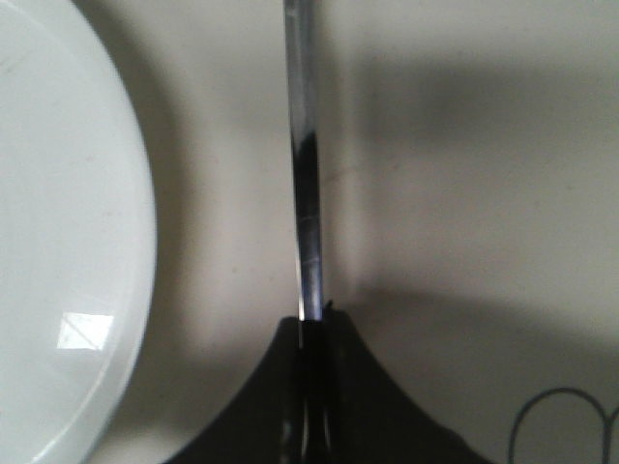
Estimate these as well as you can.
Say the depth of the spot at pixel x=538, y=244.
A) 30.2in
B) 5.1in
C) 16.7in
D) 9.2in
B
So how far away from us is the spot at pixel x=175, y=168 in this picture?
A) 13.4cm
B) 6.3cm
A
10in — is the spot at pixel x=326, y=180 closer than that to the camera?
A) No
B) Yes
B
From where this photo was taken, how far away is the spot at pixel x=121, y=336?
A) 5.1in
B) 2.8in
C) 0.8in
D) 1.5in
A
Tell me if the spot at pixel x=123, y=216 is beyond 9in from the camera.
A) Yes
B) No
B
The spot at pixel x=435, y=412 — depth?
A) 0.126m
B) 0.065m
A
